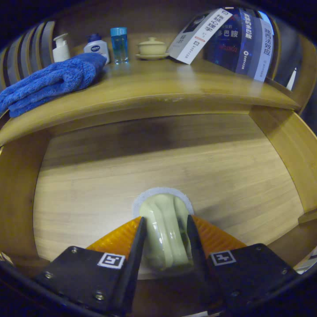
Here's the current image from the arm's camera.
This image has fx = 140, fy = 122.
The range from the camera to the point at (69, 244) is 137 millimeters.
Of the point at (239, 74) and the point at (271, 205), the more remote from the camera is the point at (239, 74).
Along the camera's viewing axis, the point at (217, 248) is 73 millimeters out.
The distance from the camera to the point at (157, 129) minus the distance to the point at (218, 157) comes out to 36 millimeters.
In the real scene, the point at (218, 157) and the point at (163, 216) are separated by 157 millimeters, point to point.
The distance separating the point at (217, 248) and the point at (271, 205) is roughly 179 millimeters.
